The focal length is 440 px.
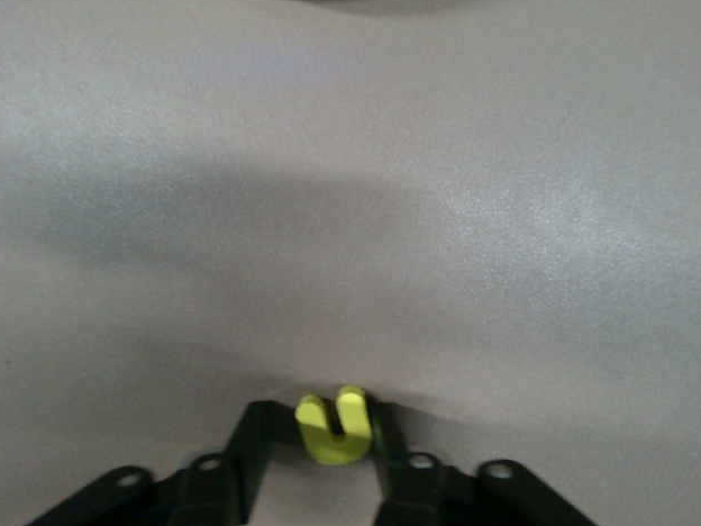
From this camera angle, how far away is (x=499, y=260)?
147 millimetres

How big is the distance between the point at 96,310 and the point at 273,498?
3.69 inches

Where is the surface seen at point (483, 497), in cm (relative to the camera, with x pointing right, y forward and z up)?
(3.2, 10.2, -5.5)

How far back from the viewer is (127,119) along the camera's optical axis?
0.146 meters

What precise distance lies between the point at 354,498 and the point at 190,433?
0.065 meters

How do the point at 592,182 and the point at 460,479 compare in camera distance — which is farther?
the point at 592,182

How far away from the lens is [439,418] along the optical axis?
0.154 meters

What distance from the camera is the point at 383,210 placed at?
14.7 centimetres

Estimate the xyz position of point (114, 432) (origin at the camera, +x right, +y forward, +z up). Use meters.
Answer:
(-0.087, 0.158, -0.062)

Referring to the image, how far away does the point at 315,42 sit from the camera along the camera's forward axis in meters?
0.142

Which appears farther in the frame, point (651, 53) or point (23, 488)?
point (23, 488)

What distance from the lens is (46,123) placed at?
14.8 cm

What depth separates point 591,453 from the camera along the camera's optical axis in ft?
0.502

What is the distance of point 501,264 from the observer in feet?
0.484

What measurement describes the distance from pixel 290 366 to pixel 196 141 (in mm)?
84

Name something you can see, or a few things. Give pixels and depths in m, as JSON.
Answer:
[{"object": "small yellow letter", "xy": [337, 451], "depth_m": 0.149}]

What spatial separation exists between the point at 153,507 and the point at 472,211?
0.409ft

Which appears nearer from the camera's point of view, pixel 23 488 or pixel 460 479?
pixel 460 479
